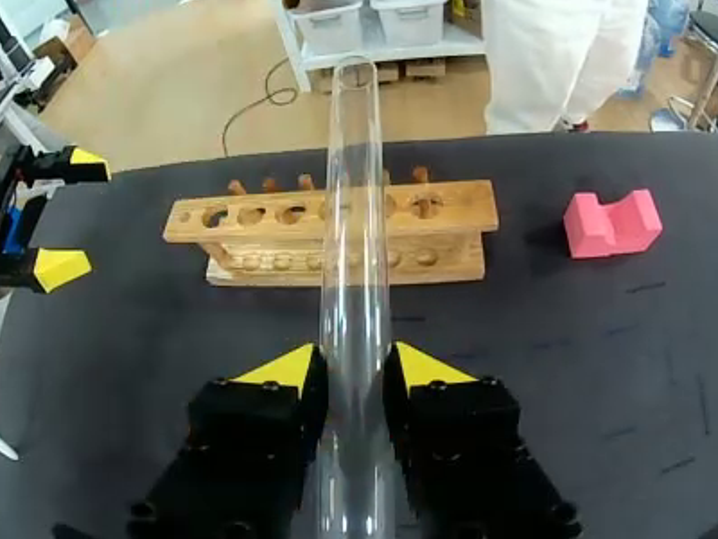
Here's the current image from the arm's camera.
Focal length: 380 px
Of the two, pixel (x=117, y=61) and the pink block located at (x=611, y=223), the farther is pixel (x=117, y=61).
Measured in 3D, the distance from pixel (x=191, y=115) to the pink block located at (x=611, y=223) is 1954mm.
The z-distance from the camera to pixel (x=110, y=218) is 397mm.
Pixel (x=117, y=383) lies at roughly 304mm from the camera.
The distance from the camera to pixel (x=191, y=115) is 1714mm.
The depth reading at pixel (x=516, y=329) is 275mm.
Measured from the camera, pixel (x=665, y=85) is 1253mm away.
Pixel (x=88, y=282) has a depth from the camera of 362mm.
